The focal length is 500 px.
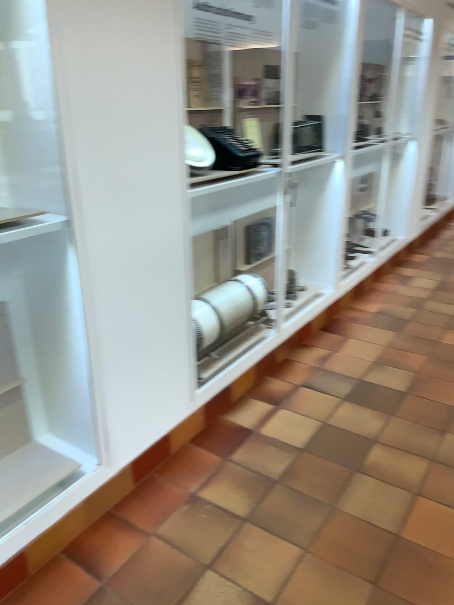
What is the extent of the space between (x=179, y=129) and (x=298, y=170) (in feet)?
5.42

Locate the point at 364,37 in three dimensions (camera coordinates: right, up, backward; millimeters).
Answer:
(849, 1587, -3088)

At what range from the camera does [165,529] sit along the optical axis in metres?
1.87

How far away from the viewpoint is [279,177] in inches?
127

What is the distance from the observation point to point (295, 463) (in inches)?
87.0

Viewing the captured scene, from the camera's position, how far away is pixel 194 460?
2236mm

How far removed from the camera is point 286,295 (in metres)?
3.65

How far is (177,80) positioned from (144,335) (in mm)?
968

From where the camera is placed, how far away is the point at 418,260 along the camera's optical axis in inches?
195

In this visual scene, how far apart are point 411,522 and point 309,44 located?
109 inches

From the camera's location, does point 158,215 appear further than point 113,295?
Yes

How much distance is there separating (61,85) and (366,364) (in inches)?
89.8

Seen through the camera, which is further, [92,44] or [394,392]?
[394,392]

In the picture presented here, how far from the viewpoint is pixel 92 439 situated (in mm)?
1974

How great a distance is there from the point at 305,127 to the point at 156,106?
1698 mm

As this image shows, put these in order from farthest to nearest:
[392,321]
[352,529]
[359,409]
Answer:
[392,321], [359,409], [352,529]

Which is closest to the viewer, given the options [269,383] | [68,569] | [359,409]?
[68,569]

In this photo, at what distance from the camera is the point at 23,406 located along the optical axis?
79.6 inches

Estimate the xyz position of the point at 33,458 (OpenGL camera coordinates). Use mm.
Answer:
(-754, -636, -1963)

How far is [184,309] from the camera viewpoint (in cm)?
215

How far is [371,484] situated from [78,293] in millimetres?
1407

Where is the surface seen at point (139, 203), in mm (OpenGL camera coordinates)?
(-320, 342, -1856)

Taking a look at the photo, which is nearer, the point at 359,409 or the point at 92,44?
the point at 92,44
